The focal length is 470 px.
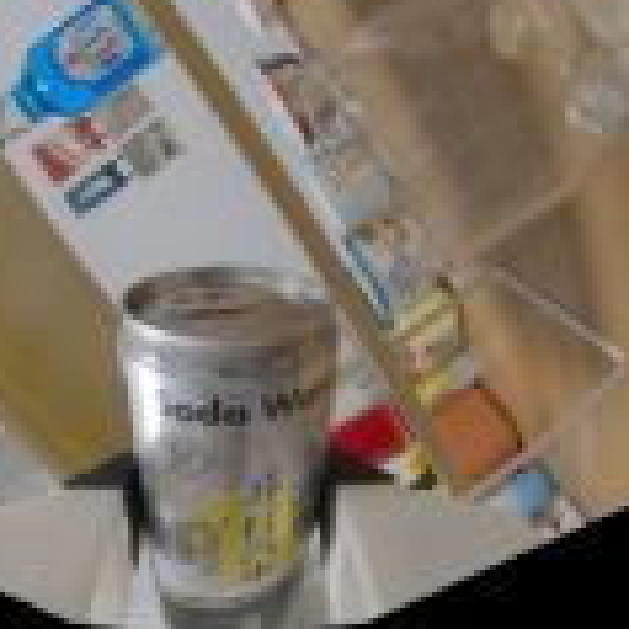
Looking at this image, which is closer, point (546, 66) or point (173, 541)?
point (546, 66)

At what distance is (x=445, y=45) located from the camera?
0.081m

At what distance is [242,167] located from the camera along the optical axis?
1922 mm

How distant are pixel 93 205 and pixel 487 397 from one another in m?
1.765

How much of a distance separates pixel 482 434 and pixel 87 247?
1829 millimetres

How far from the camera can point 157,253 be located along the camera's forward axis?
6.574 ft

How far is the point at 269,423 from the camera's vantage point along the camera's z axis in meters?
0.095

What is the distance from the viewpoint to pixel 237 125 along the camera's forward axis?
6.10 inches

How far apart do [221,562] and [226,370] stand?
5.8 centimetres

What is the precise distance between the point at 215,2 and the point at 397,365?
193.2 cm

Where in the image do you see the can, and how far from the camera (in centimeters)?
(226, 434), 9.3 centimeters

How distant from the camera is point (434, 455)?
25.1 cm

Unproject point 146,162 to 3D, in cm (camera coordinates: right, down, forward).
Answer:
(-70.8, -64.0, 181.5)

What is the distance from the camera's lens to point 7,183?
28.0 cm

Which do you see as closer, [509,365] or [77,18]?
[77,18]

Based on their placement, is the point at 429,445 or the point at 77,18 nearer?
the point at 77,18

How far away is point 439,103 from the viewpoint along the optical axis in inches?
3.20

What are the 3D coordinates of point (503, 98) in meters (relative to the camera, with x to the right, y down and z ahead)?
(0.040, -0.040, 0.081)
